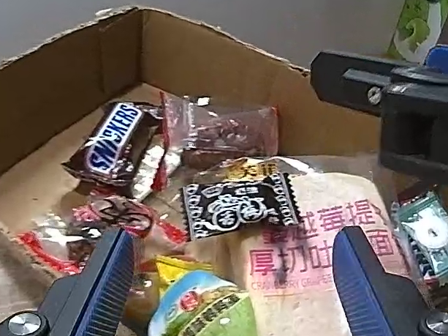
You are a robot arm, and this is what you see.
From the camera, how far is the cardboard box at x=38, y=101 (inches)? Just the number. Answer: 9.7
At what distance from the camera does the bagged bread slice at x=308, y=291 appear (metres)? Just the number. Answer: 0.173
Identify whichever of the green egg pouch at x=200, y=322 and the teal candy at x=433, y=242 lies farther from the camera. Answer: teal candy
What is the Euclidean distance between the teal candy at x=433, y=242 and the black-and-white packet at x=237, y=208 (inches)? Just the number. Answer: 3.8
